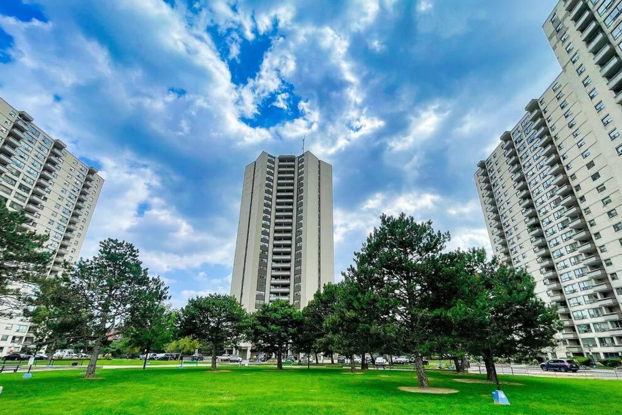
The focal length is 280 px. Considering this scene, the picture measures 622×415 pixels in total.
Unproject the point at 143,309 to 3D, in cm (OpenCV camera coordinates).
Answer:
(-1651, 1011, 2771)

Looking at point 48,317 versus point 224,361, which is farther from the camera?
point 224,361

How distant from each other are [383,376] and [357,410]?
833 inches

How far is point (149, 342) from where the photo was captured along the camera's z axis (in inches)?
1490

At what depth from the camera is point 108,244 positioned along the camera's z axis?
1115 inches

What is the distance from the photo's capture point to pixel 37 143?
73.7 m

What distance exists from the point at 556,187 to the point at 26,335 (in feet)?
432

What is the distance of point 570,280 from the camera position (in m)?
59.6

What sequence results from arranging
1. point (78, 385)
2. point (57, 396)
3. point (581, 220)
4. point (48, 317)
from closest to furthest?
point (57, 396) → point (78, 385) → point (48, 317) → point (581, 220)

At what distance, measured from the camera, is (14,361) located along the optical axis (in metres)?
51.1

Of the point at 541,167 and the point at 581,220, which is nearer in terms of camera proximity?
the point at 581,220

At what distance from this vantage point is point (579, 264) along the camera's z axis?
2258 inches

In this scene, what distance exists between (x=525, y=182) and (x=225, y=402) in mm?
86370

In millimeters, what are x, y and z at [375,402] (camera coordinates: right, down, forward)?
(3414, 10199, 14653)

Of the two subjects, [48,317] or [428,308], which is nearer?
[428,308]

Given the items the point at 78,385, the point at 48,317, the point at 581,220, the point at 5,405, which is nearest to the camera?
the point at 5,405

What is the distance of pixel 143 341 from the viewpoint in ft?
116

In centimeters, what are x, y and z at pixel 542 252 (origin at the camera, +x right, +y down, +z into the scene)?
(5481, 1078, 6653)

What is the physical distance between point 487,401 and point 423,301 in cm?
711

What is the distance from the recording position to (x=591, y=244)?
2180 inches

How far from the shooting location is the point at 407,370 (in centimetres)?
4440

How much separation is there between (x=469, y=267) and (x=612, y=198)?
47.5m

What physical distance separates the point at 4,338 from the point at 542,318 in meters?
102
